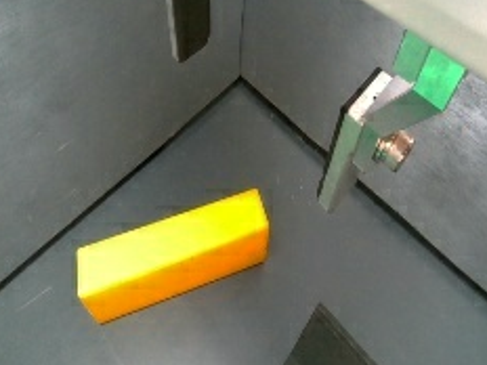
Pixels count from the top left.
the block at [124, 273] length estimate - 5.8 inches
